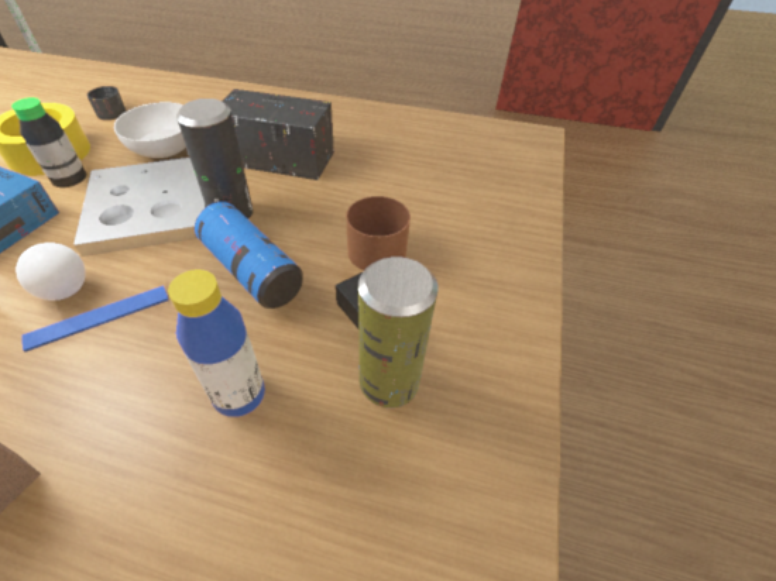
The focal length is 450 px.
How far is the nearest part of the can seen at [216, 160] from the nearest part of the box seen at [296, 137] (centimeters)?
6.9 centimetres.
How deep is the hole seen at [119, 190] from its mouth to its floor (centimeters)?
1.0 centimetres.
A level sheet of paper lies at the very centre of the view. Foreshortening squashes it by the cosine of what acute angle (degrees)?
42°.
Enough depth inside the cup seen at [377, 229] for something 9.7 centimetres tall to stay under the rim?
No.
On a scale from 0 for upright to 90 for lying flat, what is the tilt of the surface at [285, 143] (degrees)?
0°.
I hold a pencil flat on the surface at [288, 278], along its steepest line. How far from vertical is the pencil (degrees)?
1°.
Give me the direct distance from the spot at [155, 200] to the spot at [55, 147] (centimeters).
14.4 centimetres.
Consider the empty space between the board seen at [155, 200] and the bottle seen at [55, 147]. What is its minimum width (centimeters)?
2.1 centimetres.
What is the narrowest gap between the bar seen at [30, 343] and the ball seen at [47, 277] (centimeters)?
2.3 centimetres.
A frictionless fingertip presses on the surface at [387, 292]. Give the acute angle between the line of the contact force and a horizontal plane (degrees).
90°.
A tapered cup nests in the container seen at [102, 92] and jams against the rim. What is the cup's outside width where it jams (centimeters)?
4.1 centimetres.
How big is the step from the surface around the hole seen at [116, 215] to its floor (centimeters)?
1.5 centimetres.
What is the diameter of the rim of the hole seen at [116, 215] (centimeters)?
3.8 centimetres.
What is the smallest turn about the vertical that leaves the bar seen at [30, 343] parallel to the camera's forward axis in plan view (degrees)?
56°.
